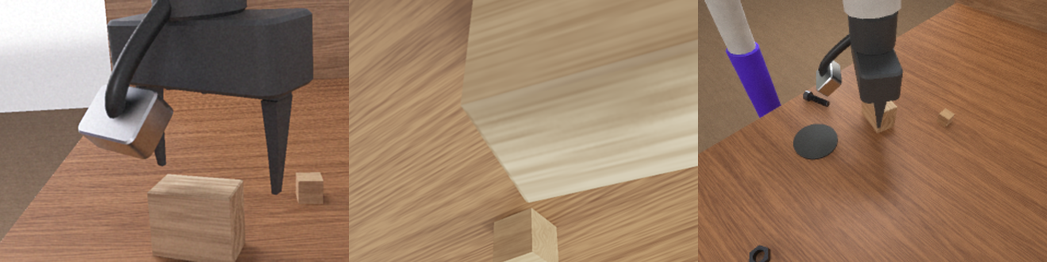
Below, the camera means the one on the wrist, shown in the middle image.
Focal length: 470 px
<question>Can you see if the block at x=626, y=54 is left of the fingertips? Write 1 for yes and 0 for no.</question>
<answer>0</answer>
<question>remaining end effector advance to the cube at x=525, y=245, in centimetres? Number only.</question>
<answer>7.2</answer>
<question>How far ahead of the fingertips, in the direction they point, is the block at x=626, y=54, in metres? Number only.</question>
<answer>0.025</answer>
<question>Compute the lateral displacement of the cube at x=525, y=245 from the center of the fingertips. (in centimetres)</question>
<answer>right by 1.0</answer>
